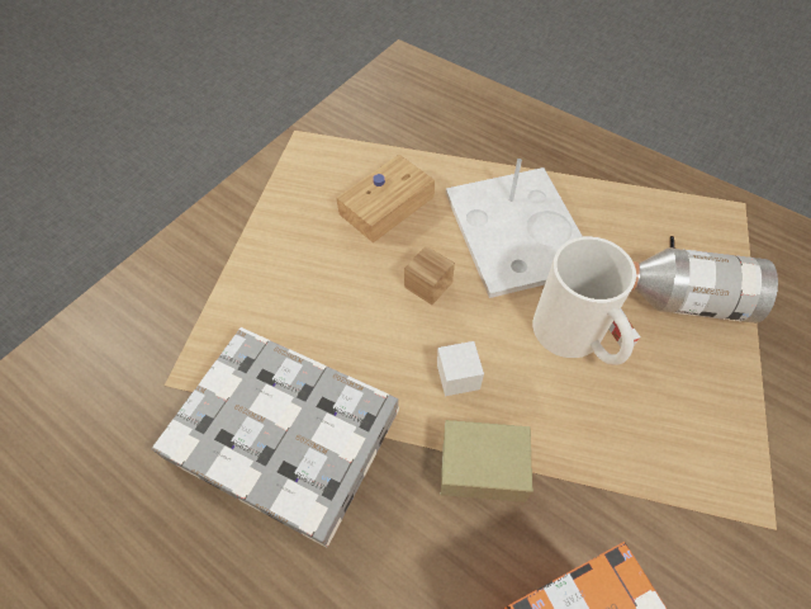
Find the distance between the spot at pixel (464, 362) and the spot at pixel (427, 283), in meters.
Around 0.096 m.
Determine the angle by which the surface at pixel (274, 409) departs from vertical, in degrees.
Around 90°.
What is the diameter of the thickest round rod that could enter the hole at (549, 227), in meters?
Around 0.053 m.
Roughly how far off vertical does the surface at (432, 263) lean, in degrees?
Around 90°.
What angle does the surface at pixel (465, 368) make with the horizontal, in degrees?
Around 0°.
